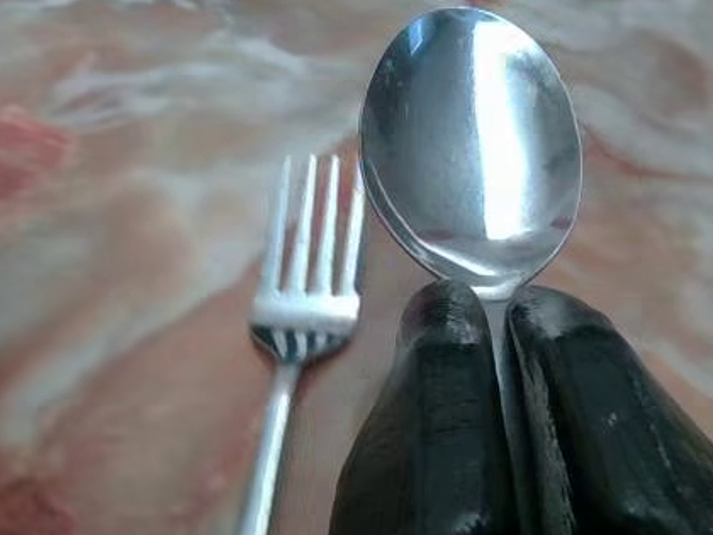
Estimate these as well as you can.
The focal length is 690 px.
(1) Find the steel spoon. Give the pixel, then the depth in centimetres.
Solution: x=474, y=143, 12.5 cm
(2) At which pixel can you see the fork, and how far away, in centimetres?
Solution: x=286, y=374, 14.3 cm
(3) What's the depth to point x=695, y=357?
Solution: Roughly 14.9 cm
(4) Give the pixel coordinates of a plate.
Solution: No plate in view, so I can't say.
